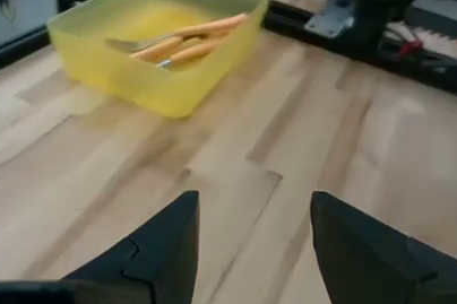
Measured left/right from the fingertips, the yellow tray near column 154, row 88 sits 0.084 m to the left.
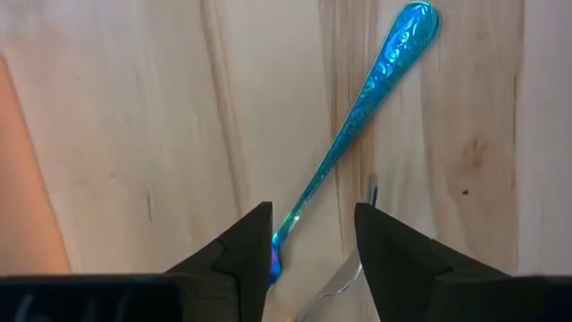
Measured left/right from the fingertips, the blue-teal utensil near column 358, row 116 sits 0.024 m to the right.
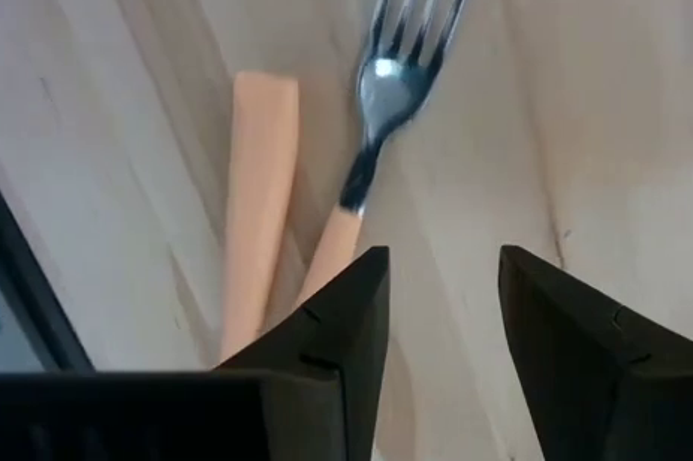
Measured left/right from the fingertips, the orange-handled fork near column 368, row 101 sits 0.023 m to the left.
